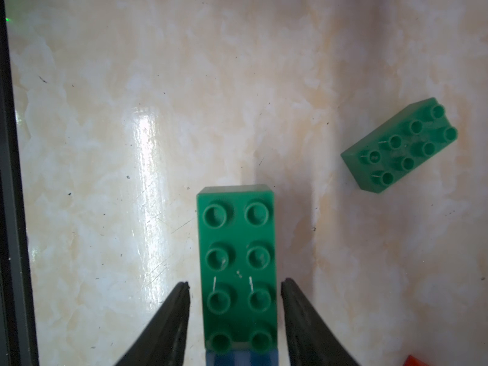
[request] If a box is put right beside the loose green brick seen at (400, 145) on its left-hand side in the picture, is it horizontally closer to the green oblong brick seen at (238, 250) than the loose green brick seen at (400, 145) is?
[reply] yes
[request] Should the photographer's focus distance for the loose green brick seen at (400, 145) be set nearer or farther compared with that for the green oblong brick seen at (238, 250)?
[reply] farther
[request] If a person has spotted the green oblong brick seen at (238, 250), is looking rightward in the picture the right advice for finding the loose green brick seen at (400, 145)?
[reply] yes
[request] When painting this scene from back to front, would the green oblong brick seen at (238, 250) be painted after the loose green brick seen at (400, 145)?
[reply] yes
